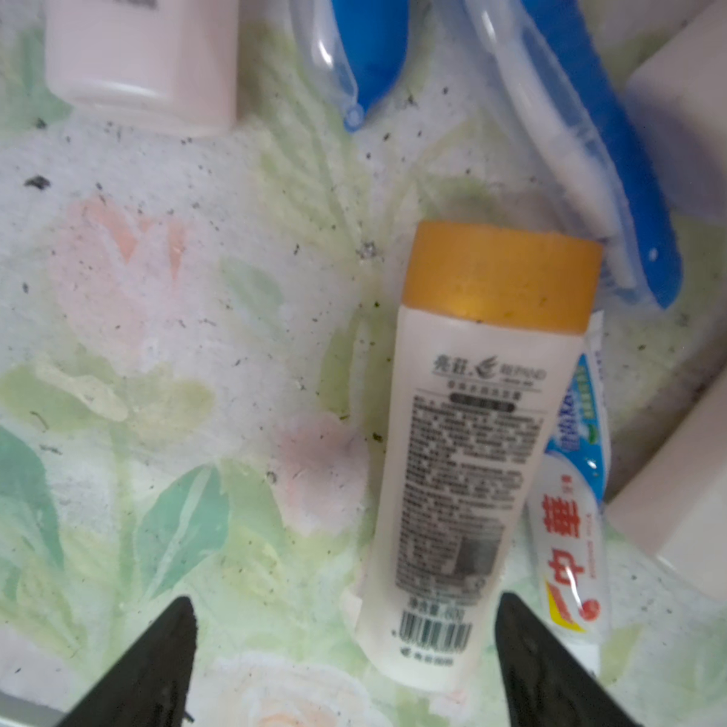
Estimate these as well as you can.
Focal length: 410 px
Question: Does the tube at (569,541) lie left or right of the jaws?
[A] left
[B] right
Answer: B

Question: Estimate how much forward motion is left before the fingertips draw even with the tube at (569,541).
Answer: 0.022 m

